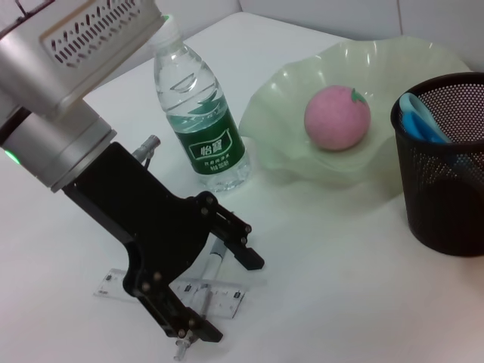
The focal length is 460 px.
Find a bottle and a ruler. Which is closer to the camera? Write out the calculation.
Bottle: pixel (189, 90), depth ≈ 40.8 cm
Ruler: pixel (228, 295), depth ≈ 36.0 cm
Compare the depths: 36.0 < 40.8
Closer: ruler
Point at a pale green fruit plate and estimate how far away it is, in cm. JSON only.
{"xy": [382, 68], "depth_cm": 49.9}
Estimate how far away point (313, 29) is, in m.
0.716
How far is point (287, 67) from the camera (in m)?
0.515
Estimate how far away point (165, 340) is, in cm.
35.6
